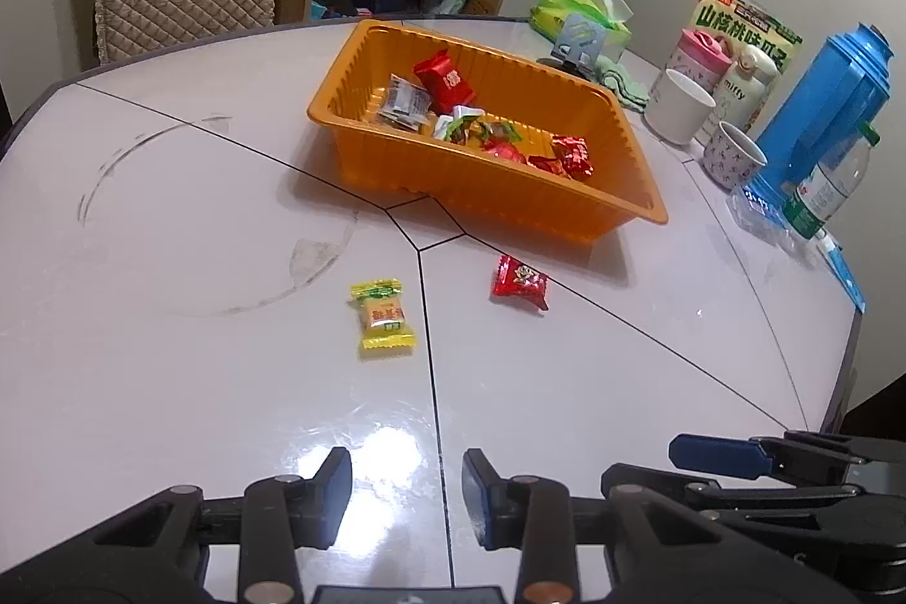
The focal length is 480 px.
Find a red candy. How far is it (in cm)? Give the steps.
Pixel: (521, 282)
Edges: (494, 274), (546, 289)
Size in the image = sqrt((546 - 494)^2 + (289 - 274)^2) = 54 px
Physical size ≈ 3.7 cm
Depth = focal length * physical size / size in the image = 480 * 3.7 / 54 = 32.9 cm
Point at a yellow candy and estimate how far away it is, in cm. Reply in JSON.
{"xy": [384, 319], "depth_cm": 27.7}
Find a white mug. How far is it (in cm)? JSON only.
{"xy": [680, 106], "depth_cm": 49.2}
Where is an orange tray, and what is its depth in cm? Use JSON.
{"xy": [588, 210], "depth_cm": 33.5}
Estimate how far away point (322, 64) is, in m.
0.446
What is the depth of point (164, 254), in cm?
28.2
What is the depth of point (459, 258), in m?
0.335
